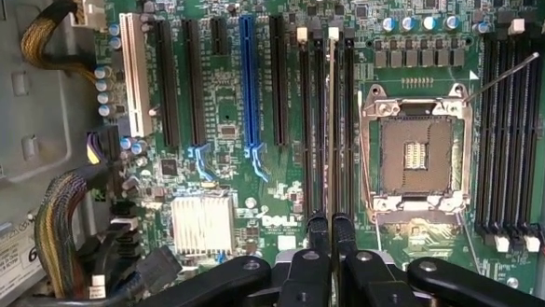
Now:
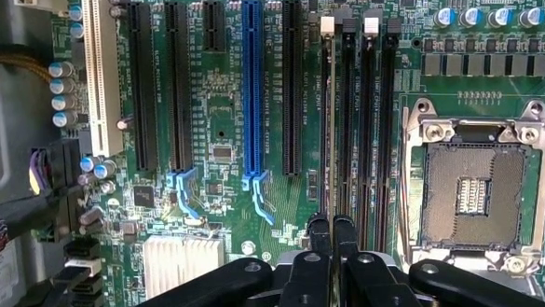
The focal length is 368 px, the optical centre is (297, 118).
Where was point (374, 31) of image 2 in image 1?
[336, 37]
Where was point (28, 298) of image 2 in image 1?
[86, 246]
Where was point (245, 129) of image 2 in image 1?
[245, 112]
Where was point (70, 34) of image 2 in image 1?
[109, 45]
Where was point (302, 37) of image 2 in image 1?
[285, 42]
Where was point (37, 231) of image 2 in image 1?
[96, 191]
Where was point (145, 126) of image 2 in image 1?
[170, 113]
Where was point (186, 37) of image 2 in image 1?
[198, 45]
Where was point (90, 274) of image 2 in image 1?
[131, 228]
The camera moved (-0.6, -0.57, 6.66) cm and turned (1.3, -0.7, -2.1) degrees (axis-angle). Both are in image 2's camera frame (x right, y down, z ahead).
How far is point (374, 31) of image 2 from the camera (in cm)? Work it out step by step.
In image 1: (336, 37)
Lens distortion: small
With the camera's turn undone = (336, 37) rotated by (-1.3, 0.7, 2.1) degrees = (343, 47)
Disparity in x = 343 − 374 = -31 px
Pixels from centre = 343 − 297 = 46 px
Depth = (focal length × move right − pixels from centre × move ahead) ÷ disparity = (368 × (-0.6) − 46 × 6.66) ÷ (-31) = (-220.8 − 306.36) ÷ (-31) = -527.16 ÷ (-31) = 17.0 cm
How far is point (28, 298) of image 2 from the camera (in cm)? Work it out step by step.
In image 1: (86, 246)
Lens distortion: small
With the camera's turn undone = (86, 246) rotated by (-1.3, 0.7, 2.1) degrees = (86, 247)
Disparity in x = 86 − 28 = 58 px
Pixels from centre = 86 − 297 = -211 px
Depth = (focal length × move right − pixels from centre × move ahead) ÷ disparity = (368 × (-0.6) − (-211) × 6.66) ÷ 58 = (-220.8 − (-1405.26)) ÷ 58 = 1184.46 ÷ 58 = 20.4 cm
